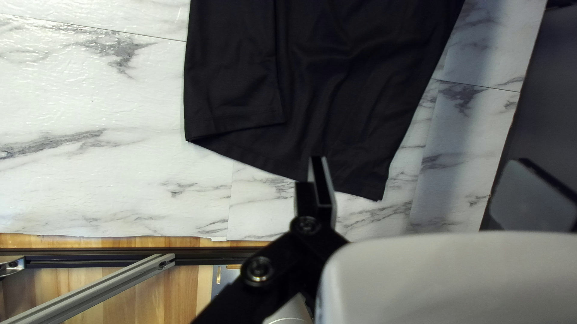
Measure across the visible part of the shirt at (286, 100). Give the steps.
Actual size ≈ 34.8 cm
Endpoints: (184, 100), (419, 100)
Apparent size = 419 − 184 = 235 px
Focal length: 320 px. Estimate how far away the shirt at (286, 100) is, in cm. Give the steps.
Distance = focal length × actual size ÷ apparent size = 320 × 34.8 ÷ 235 = 47.4 cm
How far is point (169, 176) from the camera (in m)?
0.440
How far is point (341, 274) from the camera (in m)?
0.072
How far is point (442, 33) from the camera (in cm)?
46.3
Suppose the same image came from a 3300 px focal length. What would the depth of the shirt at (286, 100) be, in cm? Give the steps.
Distance = focal length × actual size ÷ apparent size = 3300 × 34.8 ÷ 235 = 488.7 cm
